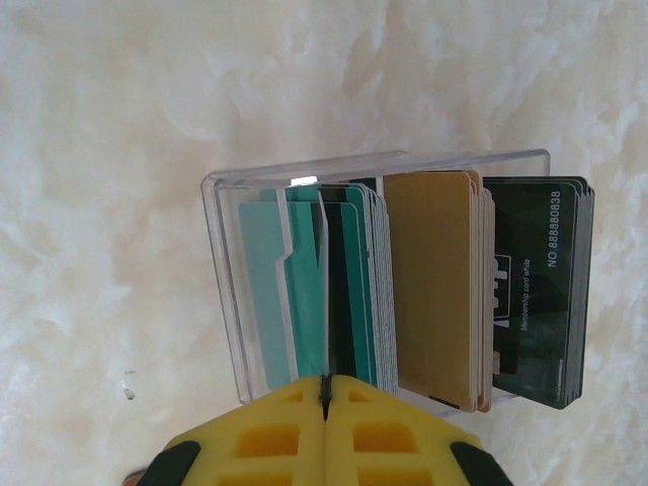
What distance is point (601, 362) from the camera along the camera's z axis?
305mm

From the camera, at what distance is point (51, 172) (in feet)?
0.45

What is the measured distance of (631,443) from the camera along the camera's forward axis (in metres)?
0.35

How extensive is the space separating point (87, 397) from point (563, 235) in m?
0.19

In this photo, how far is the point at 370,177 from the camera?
0.430 ft

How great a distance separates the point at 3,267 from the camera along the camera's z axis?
136 mm

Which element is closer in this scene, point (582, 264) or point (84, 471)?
point (582, 264)

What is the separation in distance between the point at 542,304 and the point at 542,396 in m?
0.04

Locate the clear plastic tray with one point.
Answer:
(228, 284)

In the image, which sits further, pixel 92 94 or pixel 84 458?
pixel 84 458

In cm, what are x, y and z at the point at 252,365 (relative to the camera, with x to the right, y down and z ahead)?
(-3.2, 5.3, 18.0)

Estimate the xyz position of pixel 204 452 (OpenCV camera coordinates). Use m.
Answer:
(-0.018, 0.031, 0.061)

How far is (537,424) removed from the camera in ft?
0.94

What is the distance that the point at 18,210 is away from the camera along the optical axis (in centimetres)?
13.4

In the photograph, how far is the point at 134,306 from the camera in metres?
0.16

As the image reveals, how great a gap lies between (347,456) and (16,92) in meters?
0.15

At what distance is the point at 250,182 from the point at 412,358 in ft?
0.32

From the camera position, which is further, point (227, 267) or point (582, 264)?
point (227, 267)
